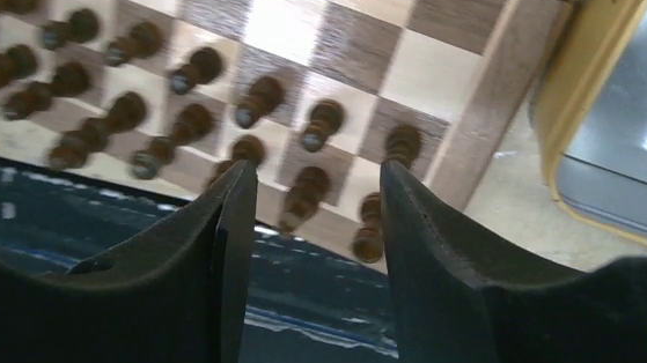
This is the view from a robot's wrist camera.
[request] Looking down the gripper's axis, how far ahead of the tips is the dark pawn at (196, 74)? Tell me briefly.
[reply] The dark pawn at (196, 74): 0.059 meters.
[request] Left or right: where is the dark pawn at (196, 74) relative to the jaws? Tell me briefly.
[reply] That's left.
